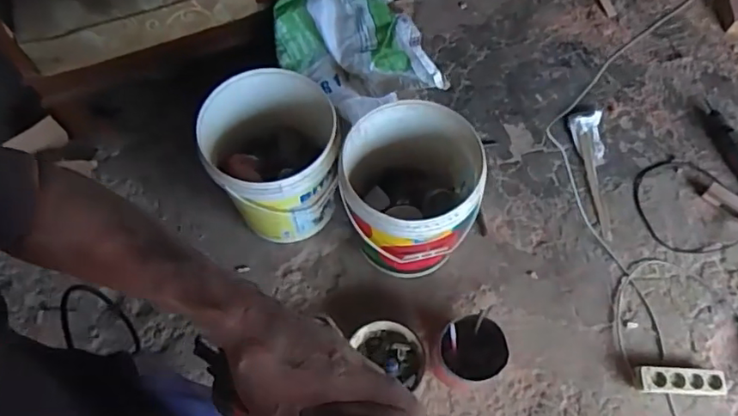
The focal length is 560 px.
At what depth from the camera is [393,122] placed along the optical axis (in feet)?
4.194

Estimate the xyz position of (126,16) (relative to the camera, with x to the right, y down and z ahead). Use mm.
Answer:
(-556, -439, 1276)

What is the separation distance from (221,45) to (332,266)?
26.43 inches

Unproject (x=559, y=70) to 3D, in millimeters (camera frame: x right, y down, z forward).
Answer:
(588, -423, 1707)

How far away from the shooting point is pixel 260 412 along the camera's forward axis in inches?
15.55

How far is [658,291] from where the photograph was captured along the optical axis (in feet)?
4.570

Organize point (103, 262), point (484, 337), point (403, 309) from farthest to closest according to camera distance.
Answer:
point (403, 309)
point (484, 337)
point (103, 262)

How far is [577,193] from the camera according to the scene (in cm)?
151.6

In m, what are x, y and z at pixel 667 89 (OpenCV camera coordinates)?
(0.895, -0.354, 1.655)

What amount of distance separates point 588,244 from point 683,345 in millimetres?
319

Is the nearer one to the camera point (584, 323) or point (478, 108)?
point (584, 323)

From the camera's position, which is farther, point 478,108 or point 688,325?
point 478,108

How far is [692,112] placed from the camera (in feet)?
5.334

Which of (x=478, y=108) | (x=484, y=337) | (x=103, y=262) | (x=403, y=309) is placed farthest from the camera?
(x=478, y=108)

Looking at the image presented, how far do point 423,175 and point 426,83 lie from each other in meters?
0.225

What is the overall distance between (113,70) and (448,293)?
3.512 feet

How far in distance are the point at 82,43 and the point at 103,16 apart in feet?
0.268

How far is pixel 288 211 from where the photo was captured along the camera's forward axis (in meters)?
1.285

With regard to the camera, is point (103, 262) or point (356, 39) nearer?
point (103, 262)

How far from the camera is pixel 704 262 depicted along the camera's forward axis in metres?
1.427

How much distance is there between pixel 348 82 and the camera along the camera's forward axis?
1.433 meters

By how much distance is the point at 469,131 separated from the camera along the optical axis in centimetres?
126.4

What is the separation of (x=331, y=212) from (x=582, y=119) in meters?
0.772
